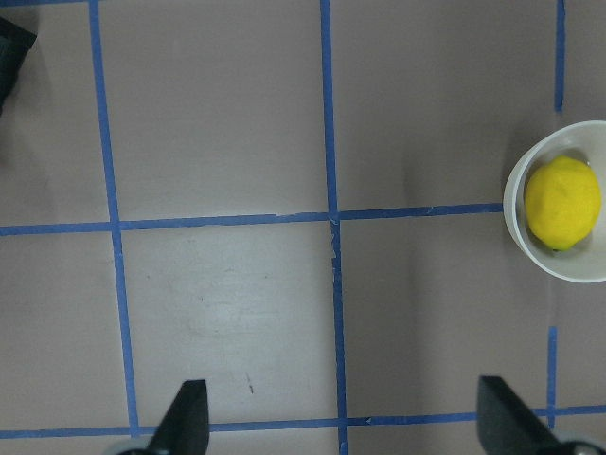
[INFO] in-hand camera vertical offset from the gripper axis to the lemon: up by 6 cm
[INFO] jaw alignment to the bowl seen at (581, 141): right by 27 cm, up by 11 cm
[INFO] the lemon lateral side relative to the gripper: right
[INFO] forward distance from the gripper tips along the gripper's axis to the lemon: 27 cm
